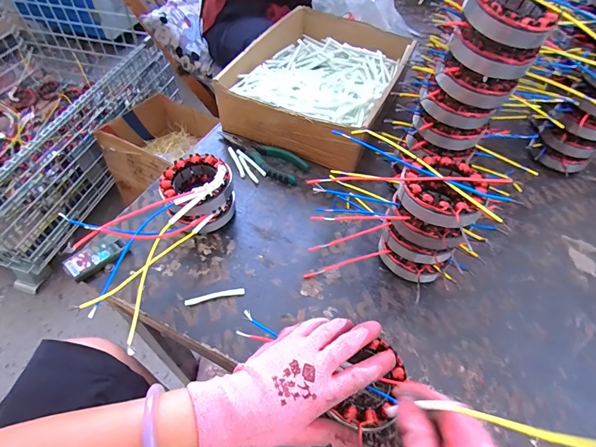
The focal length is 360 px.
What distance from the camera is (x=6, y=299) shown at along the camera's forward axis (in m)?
0.989

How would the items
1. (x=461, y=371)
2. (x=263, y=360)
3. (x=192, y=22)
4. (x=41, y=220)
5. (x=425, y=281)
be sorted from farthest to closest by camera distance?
1. (x=192, y=22)
2. (x=41, y=220)
3. (x=425, y=281)
4. (x=461, y=371)
5. (x=263, y=360)

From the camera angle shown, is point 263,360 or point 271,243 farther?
point 271,243

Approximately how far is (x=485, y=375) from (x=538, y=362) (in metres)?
0.066

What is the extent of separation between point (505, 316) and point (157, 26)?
3.313ft

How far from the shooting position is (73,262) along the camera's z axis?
0.412 metres

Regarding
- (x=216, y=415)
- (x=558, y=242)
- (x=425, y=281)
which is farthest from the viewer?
(x=558, y=242)

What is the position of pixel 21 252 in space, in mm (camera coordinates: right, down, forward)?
(-695, 72, 897)

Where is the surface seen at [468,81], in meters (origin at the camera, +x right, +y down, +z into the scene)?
(0.182, -0.152, 0.379)

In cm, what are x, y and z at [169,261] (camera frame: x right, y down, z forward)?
(-15.7, 4.6, 43.4)

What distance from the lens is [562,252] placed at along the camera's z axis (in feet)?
1.565

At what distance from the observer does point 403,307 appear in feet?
1.363

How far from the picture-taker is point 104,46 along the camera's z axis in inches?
50.97

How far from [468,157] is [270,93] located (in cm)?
29.5

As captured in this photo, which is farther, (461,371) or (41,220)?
(41,220)

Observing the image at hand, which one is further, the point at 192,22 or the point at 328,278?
the point at 192,22

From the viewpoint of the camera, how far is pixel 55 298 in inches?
39.65

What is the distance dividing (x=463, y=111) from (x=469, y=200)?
121 millimetres

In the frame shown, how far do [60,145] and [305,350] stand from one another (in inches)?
36.48

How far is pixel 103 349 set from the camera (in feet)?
1.186

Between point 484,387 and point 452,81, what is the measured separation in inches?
12.96

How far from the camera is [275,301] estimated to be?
0.409 meters

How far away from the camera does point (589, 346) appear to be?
1.307ft
